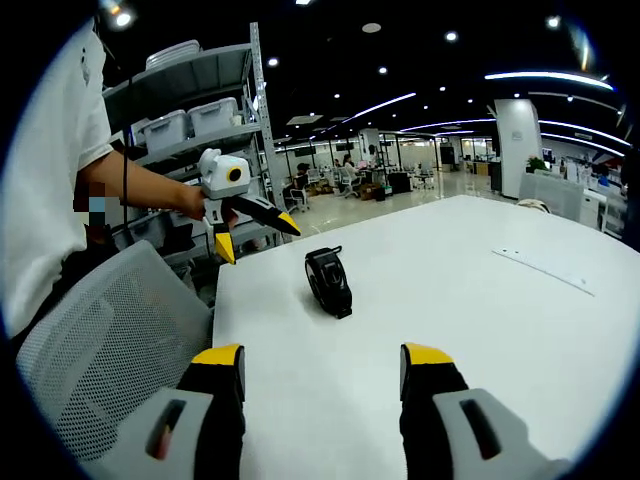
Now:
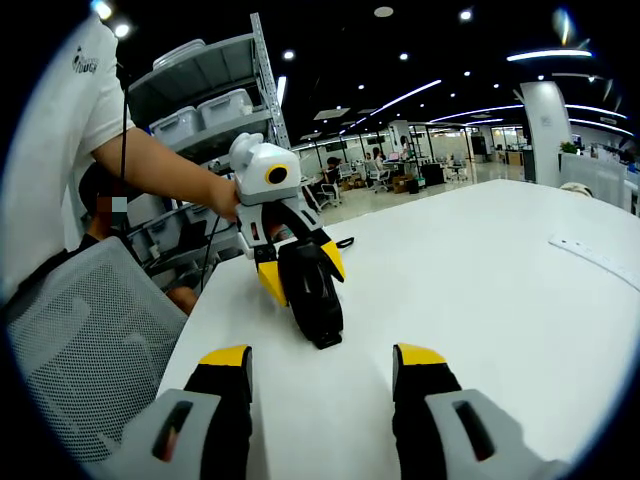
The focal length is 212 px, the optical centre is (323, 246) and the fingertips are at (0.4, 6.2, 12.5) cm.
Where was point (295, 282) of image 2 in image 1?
[320, 282]
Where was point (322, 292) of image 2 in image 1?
[340, 286]
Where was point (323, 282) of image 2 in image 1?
[341, 278]
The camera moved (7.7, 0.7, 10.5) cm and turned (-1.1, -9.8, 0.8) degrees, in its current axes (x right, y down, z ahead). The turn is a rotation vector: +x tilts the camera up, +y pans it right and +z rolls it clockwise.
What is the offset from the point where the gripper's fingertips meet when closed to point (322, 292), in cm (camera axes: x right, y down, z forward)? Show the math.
Same point in image 1: (340, 286)
Lens distortion: small
With the camera's turn undone = (340, 286) rotated by (1.1, 9.8, -0.8) degrees = (378, 282)
Disparity in x = 378 - 322 = 56 px
Pixels from centre = 378 - 323 = 55 px
Depth = (focal length * move right - pixels from centre * move ahead) / disparity = (212 * 7.7 - 55 * 10.5) / 56 = (1632.4 - 577.5) / 56 = 1054.9 / 56 = 18.8 cm
Right of the camera = (x - centre x) * depth / focal length = (322 - 323) * 18.8 / 212 = -0.1 cm
Down from the camera = (y - centre y) * depth / focal length = (292 - 246) * 18.8 / 212 = 4.1 cm
From the fingertips = (right, down, depth) - fingertips = (-0.1, 4.1, 18.8) - (0.4, 6.2, 12.5) = (-0.5, -2.1, 6.3) cm
Is that point where the fingertips would close? no
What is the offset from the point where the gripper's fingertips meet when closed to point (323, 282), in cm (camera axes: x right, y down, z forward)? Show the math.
Same point in image 1: (341, 278)
Lens distortion: small
With the camera's turn undone = (341, 278) rotated by (1.1, 9.8, -0.8) degrees = (379, 274)
Disparity in x = 379 - 323 = 56 px
Pixels from centre = 379 - 323 = 56 px
Depth = (focal length * move right - pixels from centre * move ahead) / disparity = (212 * 7.7 - 56 * 10.5) / 56 = (1632.4 - 588) / 56 = 1044.4 / 56 = 18.7 cm
Right of the camera = (x - centre x) * depth / focal length = (323 - 323) * 18.7 / 212 = 0.0 cm
Down from the camera = (y - centre y) * depth / focal length = (282 - 246) * 18.7 / 212 = 3.2 cm
From the fingertips = (right, down, depth) - fingertips = (0.0, 3.2, 18.7) - (0.4, 6.2, 12.5) = (-0.4, -3.0, 6.2) cm
Is that point where the fingertips would close? no
